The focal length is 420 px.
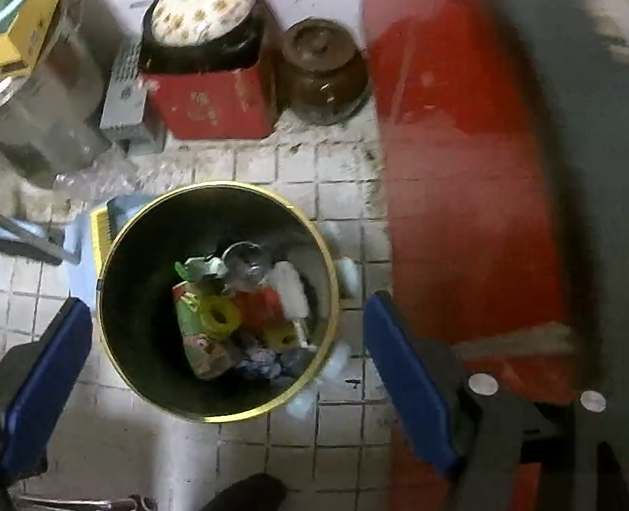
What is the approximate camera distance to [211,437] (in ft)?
2.684

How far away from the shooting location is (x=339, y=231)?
36.63 inches

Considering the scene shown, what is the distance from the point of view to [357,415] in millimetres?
826

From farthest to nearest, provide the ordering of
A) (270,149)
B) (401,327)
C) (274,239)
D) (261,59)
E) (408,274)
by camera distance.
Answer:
(270,149), (261,59), (408,274), (274,239), (401,327)

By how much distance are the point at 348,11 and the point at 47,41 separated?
70.6cm

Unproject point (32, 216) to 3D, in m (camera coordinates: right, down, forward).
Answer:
(-0.758, -0.087, 0.951)

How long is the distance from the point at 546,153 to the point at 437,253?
333 millimetres

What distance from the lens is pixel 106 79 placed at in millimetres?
891

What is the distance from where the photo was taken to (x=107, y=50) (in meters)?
0.891

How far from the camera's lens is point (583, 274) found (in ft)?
0.463

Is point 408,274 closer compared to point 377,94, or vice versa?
point 408,274

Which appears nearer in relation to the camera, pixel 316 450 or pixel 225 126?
pixel 316 450

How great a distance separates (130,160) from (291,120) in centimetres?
42.5

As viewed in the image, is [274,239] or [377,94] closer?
[274,239]

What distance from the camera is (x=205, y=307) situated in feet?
1.738

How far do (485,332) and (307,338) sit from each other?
0.302 metres

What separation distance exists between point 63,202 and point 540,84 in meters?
1.101

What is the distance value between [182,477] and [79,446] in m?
0.260

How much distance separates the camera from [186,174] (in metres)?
0.975

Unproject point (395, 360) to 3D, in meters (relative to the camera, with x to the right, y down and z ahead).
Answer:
(0.021, 0.027, 0.103)

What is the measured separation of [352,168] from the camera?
96.9cm

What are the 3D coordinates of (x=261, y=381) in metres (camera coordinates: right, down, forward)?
(-0.070, 0.184, 0.587)

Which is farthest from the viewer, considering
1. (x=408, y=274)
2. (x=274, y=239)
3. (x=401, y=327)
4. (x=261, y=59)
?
(x=261, y=59)
